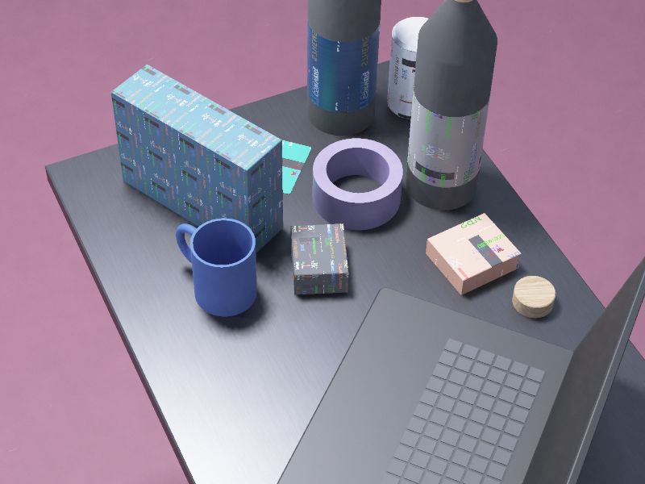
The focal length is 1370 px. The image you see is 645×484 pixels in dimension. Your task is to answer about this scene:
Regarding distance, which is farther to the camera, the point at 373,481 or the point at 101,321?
the point at 101,321

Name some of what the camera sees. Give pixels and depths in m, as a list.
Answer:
- box (472, 253): 1.580 m
- cylinder (534, 297): 1.548 m

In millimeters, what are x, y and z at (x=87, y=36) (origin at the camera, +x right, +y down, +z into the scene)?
(-521, -455, 3038)

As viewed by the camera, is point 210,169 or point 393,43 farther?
point 393,43

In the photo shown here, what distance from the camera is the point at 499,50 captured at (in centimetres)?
302.6

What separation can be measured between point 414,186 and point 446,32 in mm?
239

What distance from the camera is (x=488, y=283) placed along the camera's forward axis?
1.587m

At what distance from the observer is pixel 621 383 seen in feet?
4.907

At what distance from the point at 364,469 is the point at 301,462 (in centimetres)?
6.5

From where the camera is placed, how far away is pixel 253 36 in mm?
3045

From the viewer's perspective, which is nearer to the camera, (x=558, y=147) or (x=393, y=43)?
(x=393, y=43)

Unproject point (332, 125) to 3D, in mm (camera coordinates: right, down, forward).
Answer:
(13, -147, 1733)

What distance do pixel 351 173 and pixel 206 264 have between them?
286 millimetres

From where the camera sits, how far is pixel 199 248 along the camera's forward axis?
1541mm

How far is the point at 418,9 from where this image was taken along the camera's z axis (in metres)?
3.116

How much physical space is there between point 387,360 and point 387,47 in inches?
64.22

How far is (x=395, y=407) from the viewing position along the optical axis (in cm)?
145.6

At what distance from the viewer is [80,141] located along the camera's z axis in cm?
282.0
